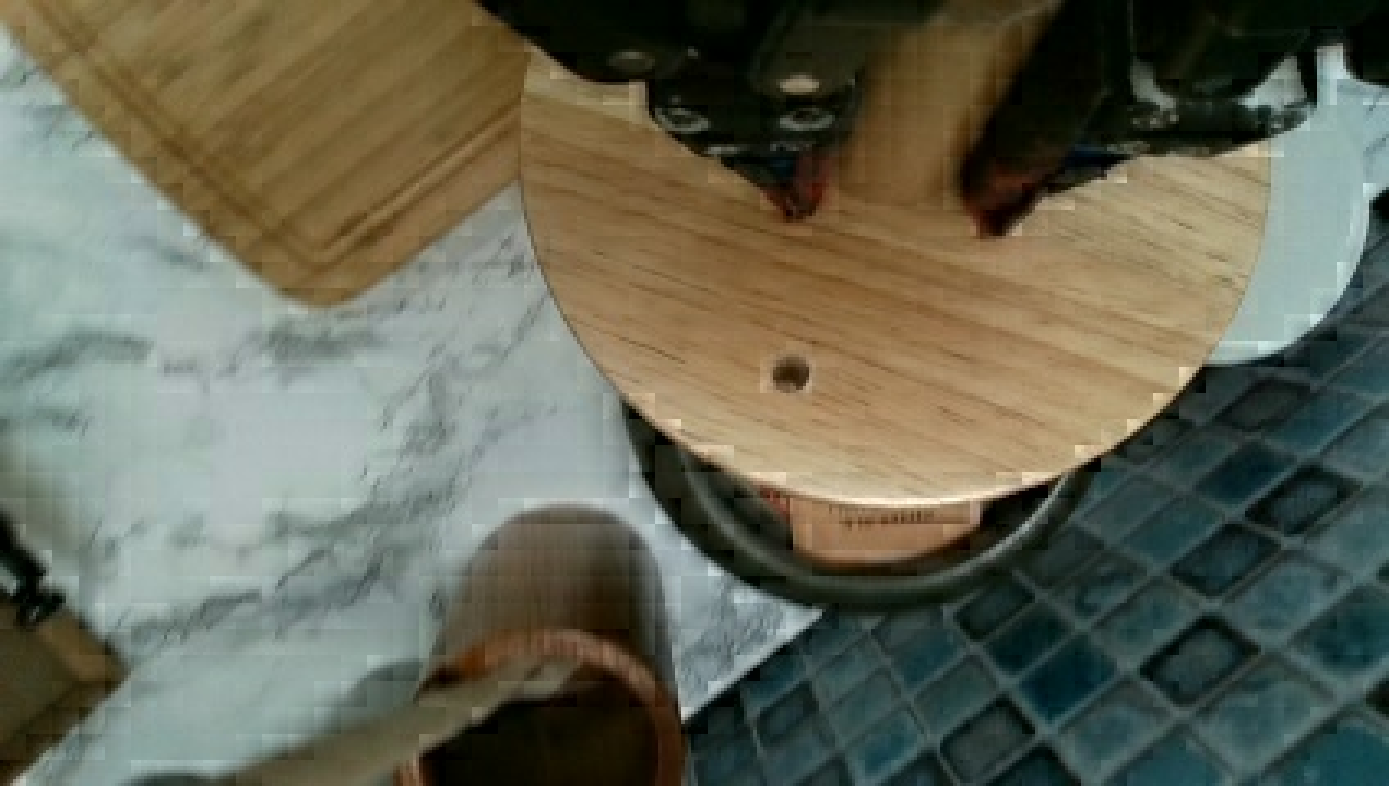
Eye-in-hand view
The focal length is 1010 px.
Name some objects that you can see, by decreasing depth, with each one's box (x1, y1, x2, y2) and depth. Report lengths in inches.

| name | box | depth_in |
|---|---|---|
| wooden cutting board | [0, 593, 124, 783] | 16.2 |
| wooden cutting board | [0, 0, 524, 305] | 15.7 |
| white plate | [1209, 46, 1369, 364] | 15.1 |
| brown cup | [396, 508, 685, 786] | 13.9 |
| brown cardboard box | [763, 491, 983, 567] | 13.1 |
| dark round pot | [626, 409, 1094, 612] | 12.5 |

